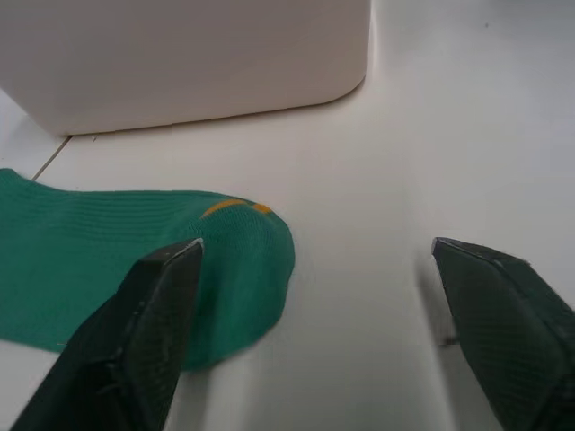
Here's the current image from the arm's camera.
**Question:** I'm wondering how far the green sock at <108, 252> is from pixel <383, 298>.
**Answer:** 11.4 centimetres

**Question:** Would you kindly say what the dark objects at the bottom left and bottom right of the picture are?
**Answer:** The gripper's fingers

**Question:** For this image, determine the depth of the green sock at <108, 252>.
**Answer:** 15.1 centimetres

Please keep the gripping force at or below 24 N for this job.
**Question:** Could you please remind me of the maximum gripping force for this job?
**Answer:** The maximum gripping force is 24 N.

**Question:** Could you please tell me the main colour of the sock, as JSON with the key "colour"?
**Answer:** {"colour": "green"}

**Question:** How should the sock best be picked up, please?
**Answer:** Pinch a fold of fabric gently

